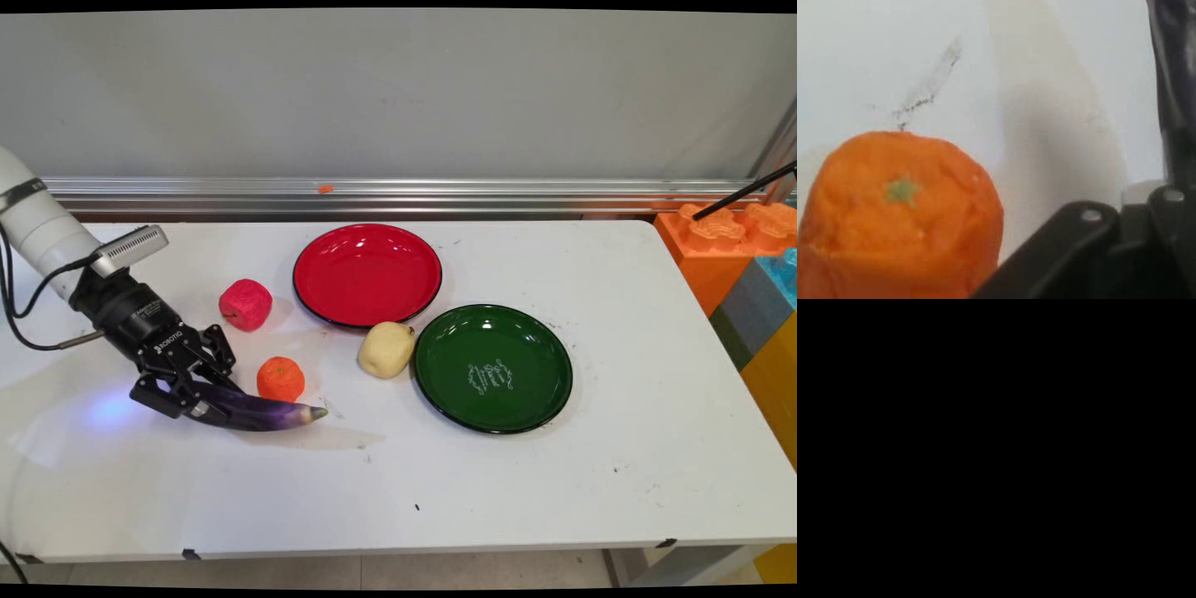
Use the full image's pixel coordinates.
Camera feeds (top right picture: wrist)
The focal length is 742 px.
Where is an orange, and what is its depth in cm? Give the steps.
Pixel: (896, 246)
Opposite edges: (797, 235), (1002, 235)
Size in pixels = 1002 - 797 = 205 px
True size ≈ 5.5 cm
Depth = focal length × true size / size in pixels = 742 × 5.5 / 205 = 19.9 cm
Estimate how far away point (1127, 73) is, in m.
0.322
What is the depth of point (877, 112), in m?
0.279
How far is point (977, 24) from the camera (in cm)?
32.0
